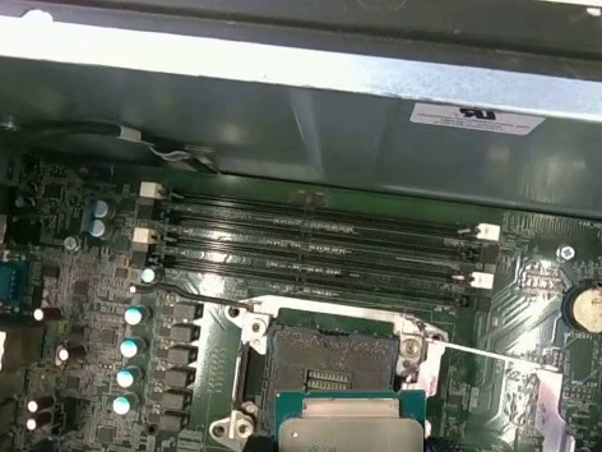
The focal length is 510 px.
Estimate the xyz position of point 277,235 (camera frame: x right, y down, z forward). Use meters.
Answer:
(-0.011, 0.005, 0.236)

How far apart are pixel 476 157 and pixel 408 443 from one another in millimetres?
90

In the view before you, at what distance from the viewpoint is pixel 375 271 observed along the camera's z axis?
0.230m

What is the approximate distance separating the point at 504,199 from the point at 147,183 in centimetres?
15.8

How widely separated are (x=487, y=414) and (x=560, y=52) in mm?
184

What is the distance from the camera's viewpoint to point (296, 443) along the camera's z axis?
0.139 m

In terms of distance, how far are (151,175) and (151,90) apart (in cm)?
10.4

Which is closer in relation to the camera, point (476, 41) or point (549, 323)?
point (476, 41)

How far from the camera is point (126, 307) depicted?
0.240 m

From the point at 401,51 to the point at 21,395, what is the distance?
0.241 meters

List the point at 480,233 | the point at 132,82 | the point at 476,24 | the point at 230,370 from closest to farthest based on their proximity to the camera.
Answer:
1. the point at 476,24
2. the point at 132,82
3. the point at 480,233
4. the point at 230,370

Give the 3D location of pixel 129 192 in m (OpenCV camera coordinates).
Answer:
(-0.082, -0.016, 0.246)

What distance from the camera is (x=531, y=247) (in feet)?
0.742

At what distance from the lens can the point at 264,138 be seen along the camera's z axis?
0.182 m

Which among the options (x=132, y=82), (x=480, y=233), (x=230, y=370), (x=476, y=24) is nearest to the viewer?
(x=476, y=24)

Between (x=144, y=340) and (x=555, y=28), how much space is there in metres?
0.212

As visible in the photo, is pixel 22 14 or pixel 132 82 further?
pixel 132 82

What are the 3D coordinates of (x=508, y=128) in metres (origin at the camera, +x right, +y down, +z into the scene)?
(0.052, -0.025, 0.127)

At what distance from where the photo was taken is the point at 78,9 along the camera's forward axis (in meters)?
0.092

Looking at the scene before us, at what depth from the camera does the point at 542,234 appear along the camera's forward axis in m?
0.226

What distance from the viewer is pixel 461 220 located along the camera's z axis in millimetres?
227

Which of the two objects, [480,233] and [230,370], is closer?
[480,233]

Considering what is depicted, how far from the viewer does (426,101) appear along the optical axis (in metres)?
0.087
